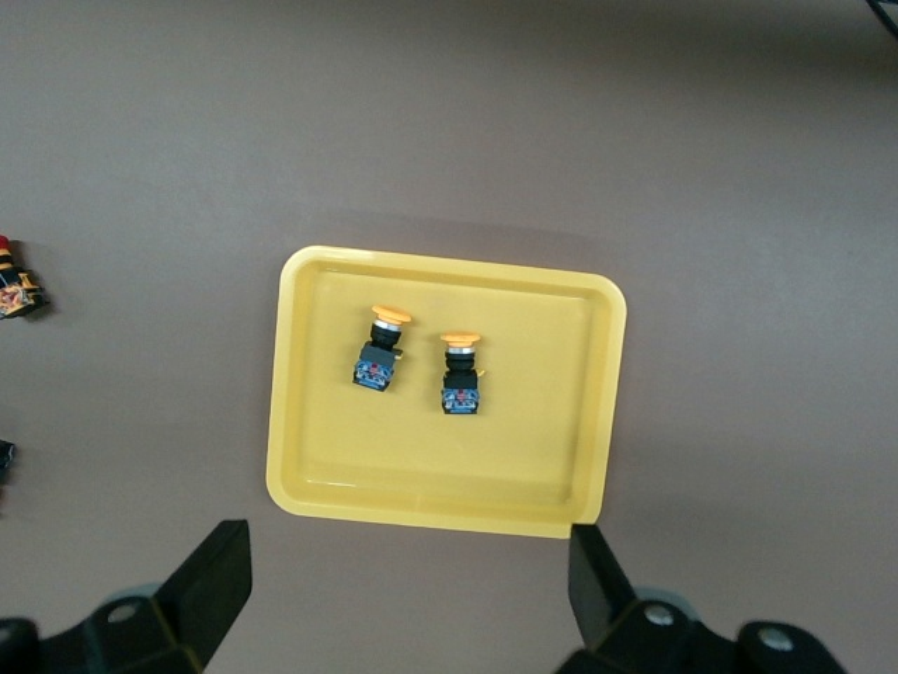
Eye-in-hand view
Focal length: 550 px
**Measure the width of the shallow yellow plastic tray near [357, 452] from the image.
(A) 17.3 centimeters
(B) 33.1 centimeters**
B

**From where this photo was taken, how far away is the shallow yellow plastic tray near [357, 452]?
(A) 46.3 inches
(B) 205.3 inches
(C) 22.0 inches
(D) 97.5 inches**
C

